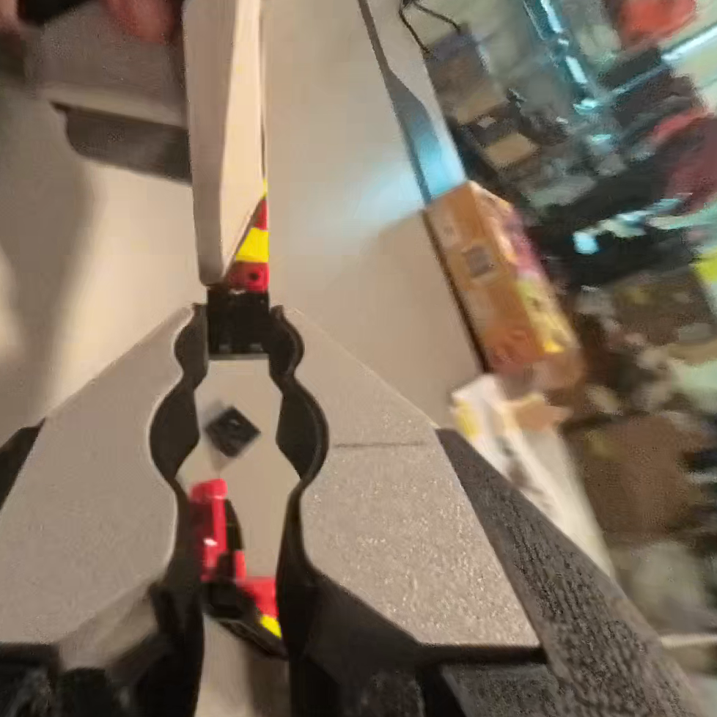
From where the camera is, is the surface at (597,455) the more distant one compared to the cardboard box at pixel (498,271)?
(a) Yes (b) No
(a) Yes

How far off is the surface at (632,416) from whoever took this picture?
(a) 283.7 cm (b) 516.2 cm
(a) 283.7 cm

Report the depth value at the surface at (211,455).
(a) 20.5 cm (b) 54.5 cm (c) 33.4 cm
(a) 20.5 cm

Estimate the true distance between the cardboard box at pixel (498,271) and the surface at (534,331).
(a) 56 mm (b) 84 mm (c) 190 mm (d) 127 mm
(a) 56 mm

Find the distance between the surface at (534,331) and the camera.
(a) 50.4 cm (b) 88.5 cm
(a) 50.4 cm

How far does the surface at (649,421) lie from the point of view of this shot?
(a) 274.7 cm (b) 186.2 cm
(a) 274.7 cm

